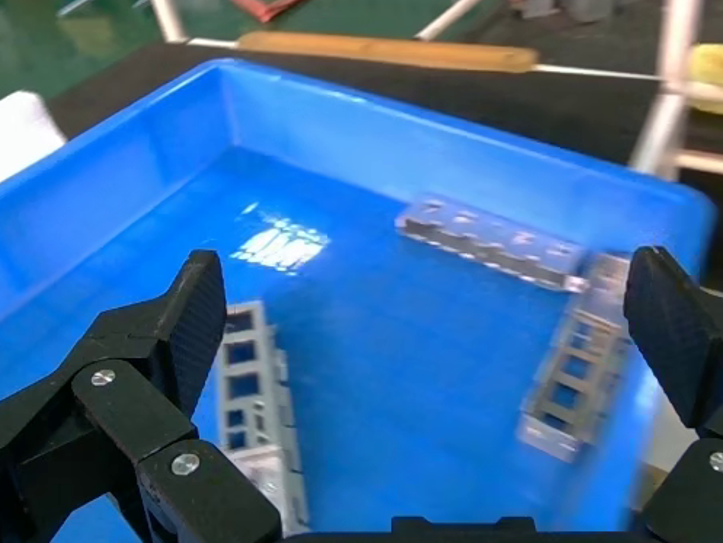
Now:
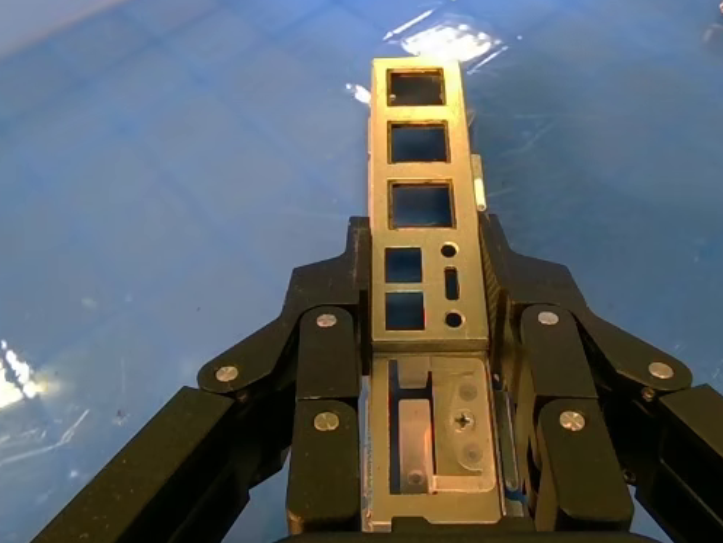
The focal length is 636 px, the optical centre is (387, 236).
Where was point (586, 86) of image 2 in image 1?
[334, 292]
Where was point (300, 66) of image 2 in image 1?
hidden
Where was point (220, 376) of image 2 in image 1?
on the gripper
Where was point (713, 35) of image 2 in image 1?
[399, 247]
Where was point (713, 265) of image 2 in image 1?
[407, 377]
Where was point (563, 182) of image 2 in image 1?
[327, 351]
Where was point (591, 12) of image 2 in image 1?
[332, 245]
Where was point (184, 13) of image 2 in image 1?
[81, 294]
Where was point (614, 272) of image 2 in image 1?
[358, 394]
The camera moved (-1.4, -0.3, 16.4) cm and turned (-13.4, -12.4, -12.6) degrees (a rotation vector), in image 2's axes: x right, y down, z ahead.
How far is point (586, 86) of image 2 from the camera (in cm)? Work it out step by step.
In image 1: (334, 292)
Lens distortion: small
With the camera's turn undone = (334, 292) rotated by (13.4, 12.4, 12.6) degrees = (477, 145)
Disparity in x = 477 - 586 = -109 px
Pixels from centre = 477 - 387 = 90 px
Depth = (focal length × move right - pixels from centre × move ahead) / disparity = (636 × (-1.4) - 90 × 16.4) / (-109) = (-890.4 - 1476) / (-109) = -2366.4 / (-109) = 21.7 cm
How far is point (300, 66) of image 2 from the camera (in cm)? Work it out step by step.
In image 1: hidden, so can't triangulate
Depth by eye ≈ 22.8 cm
